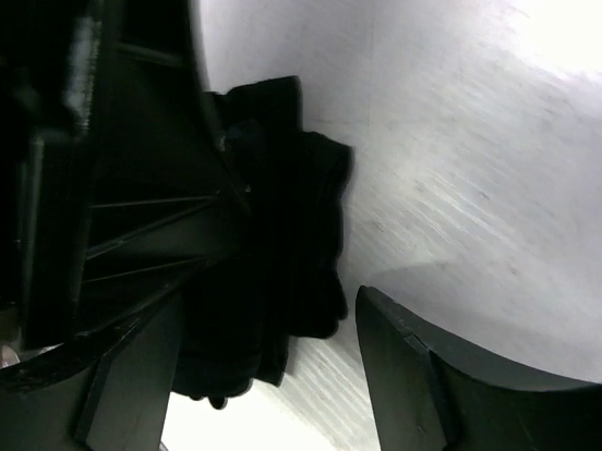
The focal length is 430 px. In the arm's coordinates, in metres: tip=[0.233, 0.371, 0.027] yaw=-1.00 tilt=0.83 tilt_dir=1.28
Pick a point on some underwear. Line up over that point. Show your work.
Underwear: pixel (300, 224)
Going straight down, the gripper lands at: (279, 278)
Gap right in the picture: about 0.007 m
Gap up in the picture: about 0.020 m
Picture right, in the arm's axes = (cos(yaw), sin(yaw)) = (cos(-1.00), sin(-1.00)) = (0.540, -0.841)
Picture up, in the arm's axes = (-sin(yaw), cos(yaw)) = (0.841, 0.540)
Move = gap right * picture right + gap up * picture up = 0.007 * (0.540, -0.841) + 0.020 * (0.841, 0.540) = (0.021, 0.005) m
Target = tip + move = (0.233, 0.371) + (0.021, 0.005) = (0.254, 0.376) m
Length of the move = sqrt(0.021^2 + 0.005^2) = 0.022 m
Already lined up (within 0.02 m)? 0.022 >= 0.02, so no
